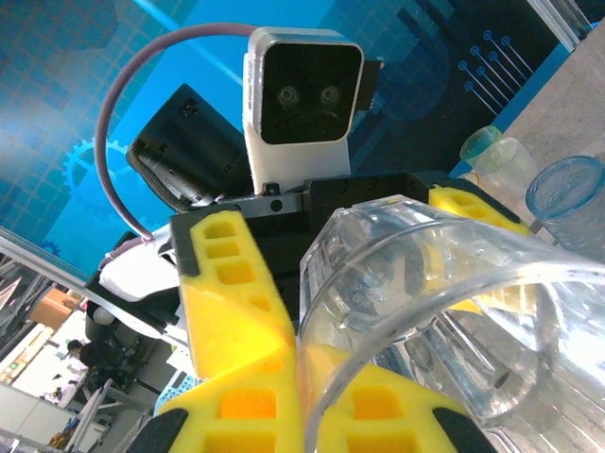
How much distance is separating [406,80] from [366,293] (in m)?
0.77

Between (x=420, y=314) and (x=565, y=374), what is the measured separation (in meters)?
0.08

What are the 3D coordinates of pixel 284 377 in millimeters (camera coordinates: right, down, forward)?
(-4, 30, 74)

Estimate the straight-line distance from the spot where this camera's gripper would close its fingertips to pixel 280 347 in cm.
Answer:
1.1

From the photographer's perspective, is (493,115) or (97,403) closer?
(493,115)

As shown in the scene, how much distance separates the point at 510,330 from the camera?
117mm

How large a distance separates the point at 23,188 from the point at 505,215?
84.0cm

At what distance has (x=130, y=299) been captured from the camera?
1.470 ft

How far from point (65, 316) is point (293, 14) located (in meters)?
5.34

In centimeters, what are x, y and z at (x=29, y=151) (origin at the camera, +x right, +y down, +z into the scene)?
(-51.5, -14.9, 68.8)

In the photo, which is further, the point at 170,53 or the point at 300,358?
the point at 170,53

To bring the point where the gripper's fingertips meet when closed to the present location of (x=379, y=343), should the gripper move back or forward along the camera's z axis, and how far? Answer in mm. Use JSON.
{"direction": "back", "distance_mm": 31}

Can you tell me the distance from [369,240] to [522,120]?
75.8 cm

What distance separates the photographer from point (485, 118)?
0.80 m

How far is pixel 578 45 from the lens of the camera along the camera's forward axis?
29.45 inches

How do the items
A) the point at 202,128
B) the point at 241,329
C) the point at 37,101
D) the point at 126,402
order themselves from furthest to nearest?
1. the point at 126,402
2. the point at 37,101
3. the point at 202,128
4. the point at 241,329

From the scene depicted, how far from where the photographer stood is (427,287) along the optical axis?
0.07 metres

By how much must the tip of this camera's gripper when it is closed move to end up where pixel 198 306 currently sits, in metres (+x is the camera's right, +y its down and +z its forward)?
(-0.031, -0.013, 0.011)

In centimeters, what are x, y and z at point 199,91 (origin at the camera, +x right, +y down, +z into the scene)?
(-19.7, -26.4, 69.7)

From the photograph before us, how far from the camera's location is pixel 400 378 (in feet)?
0.24

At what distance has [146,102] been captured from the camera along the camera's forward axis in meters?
0.69

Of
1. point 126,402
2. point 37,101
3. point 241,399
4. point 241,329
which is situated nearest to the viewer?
point 241,399

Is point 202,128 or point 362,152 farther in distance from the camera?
point 362,152

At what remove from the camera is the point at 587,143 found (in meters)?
0.54

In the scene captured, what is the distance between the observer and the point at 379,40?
71.7 centimetres

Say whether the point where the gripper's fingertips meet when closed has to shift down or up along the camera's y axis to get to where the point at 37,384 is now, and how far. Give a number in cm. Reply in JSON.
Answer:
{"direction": "down", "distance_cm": 168.5}

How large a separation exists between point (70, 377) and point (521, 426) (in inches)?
206.39
